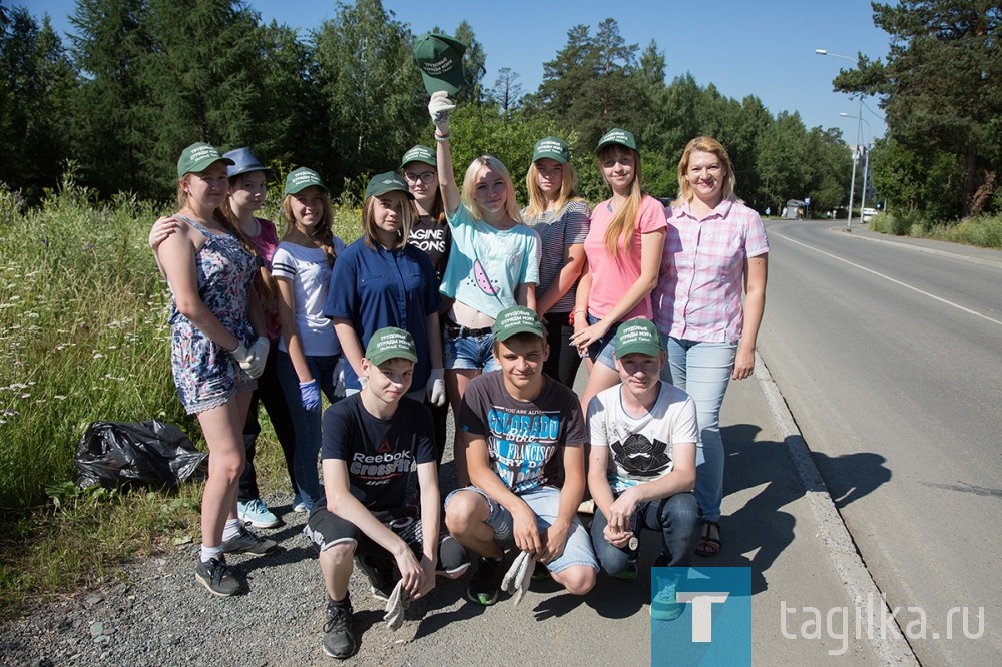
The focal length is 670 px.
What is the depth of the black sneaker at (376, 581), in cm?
303.3
